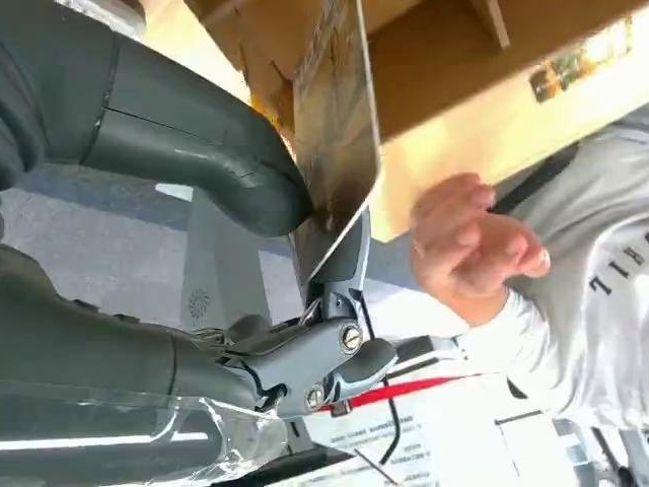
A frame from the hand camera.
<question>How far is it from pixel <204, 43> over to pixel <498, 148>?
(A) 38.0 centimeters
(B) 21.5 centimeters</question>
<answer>(A)</answer>
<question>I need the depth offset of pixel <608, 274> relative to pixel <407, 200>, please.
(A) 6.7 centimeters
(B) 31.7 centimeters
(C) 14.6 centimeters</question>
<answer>(C)</answer>
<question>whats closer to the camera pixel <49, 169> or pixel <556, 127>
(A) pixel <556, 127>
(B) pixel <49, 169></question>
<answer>(A)</answer>
